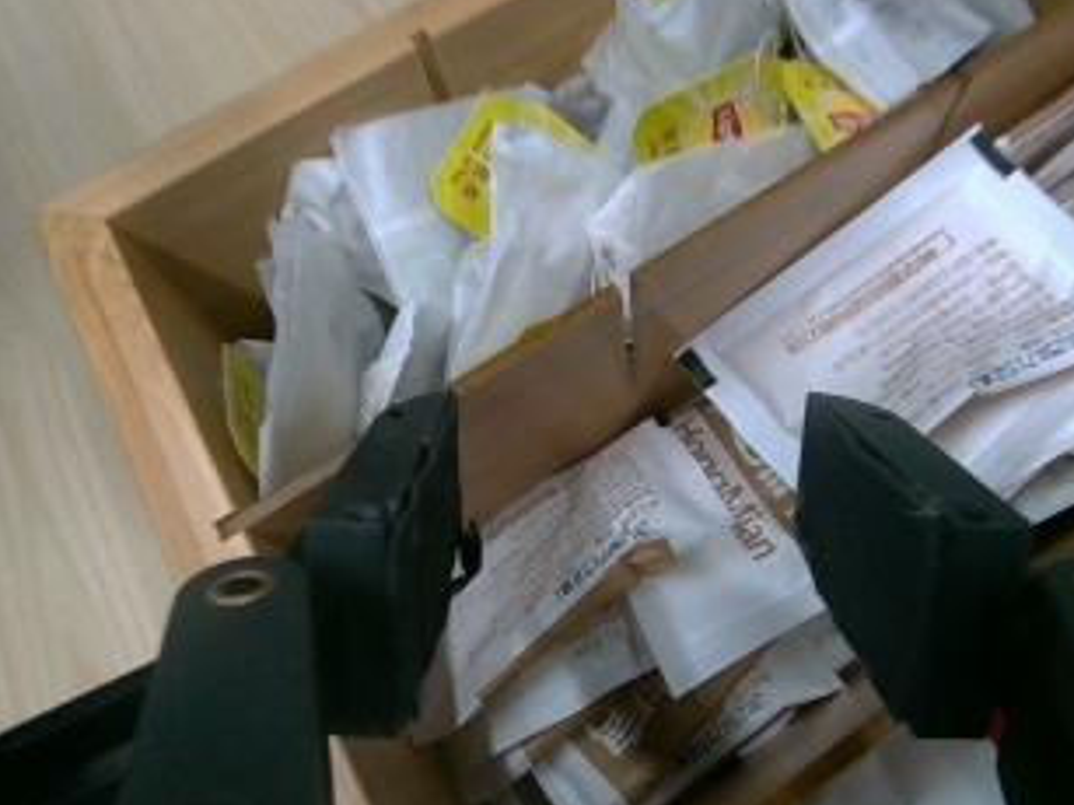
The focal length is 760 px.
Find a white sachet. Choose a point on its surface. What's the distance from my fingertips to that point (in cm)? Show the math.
Where the fingertips would meet: at (625, 442), depth ≈ 11.2 cm
White sachet: at (523, 274), depth ≈ 13.9 cm
Ahead = object depth - fingertip depth = 13.9 - 11.2 = 2.7 cm
Right of the fingertips ≈ -1.7 cm
Down from the fingertips ≈ -2.9 cm
Total distance = √(ahead² + right² + down²) = √(2.7² + (-1.7)² + (-2.9)²) = 4.3 cm
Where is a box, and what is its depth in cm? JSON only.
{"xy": [152, 232], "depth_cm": 14.5}
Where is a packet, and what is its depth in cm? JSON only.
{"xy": [960, 295], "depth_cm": 13.3}
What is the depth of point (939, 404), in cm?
12.2
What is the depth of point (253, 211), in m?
0.155
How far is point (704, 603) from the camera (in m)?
0.124
